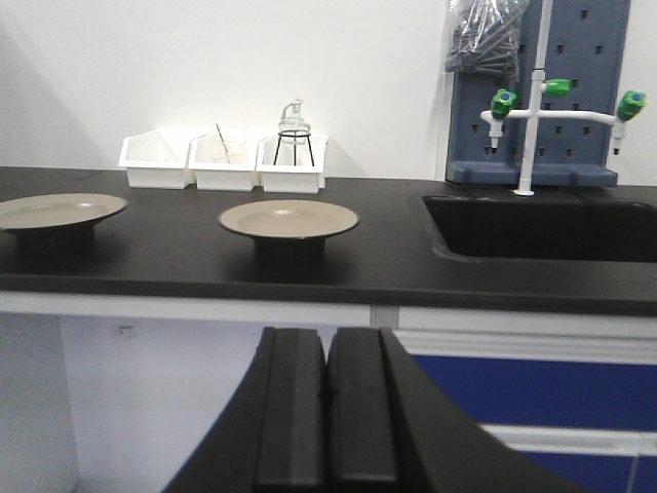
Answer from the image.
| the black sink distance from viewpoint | 1182 millimeters |
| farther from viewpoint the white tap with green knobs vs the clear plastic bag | the clear plastic bag |
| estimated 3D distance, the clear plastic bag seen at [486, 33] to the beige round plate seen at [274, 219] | 720 millimeters |
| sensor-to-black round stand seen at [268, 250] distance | 767 millimeters |
